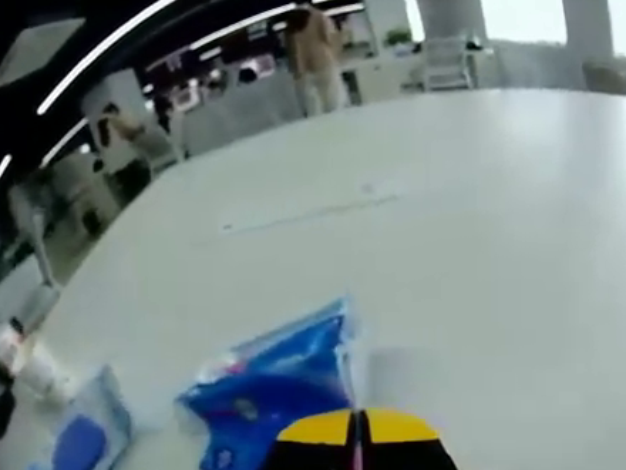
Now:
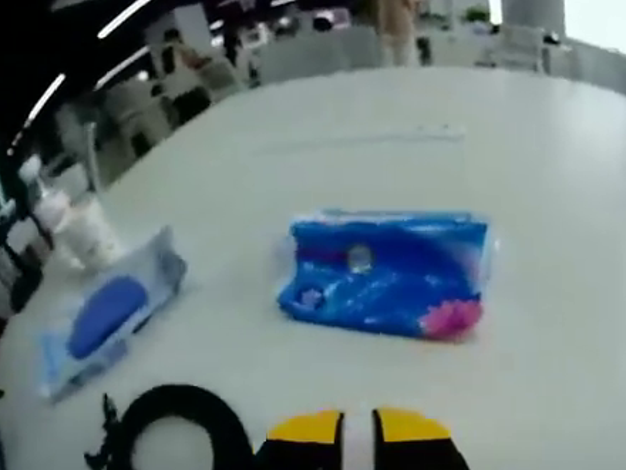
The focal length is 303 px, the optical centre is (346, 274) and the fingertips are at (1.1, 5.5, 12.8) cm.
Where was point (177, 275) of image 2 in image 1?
[127, 422]
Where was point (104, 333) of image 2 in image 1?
out of view
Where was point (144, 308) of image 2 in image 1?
[108, 454]
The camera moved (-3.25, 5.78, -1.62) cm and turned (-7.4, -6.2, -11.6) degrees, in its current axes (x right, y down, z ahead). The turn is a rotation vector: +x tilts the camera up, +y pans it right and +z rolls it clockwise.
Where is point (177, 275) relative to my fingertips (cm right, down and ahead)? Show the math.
In image 1: (127, 422)
Lens distortion: too large to triangulate
Depth by eye ≈ 21.6 cm
Right of the camera ≈ -13.5 cm
Down from the camera ≈ 0.1 cm
From the fingertips = (right, down, depth) - fingertips = (-13.5, 0.1, 21.6) - (1.1, 5.5, 12.8) = (-14.6, -5.4, 8.8) cm
Between the fingers? no
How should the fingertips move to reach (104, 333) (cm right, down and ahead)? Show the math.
In image 1: out of view, so can't triangulate
Depth by eye ≈ 20.0 cm
Right of the camera ≈ -21.4 cm
Down from the camera ≈ 5.2 cm
From the fingertips = (right, down, depth) - fingertips = (-21.4, 5.2, 20.0) - (1.1, 5.5, 12.8) = (-22.5, -0.3, 7.2) cm
Between the fingers? no
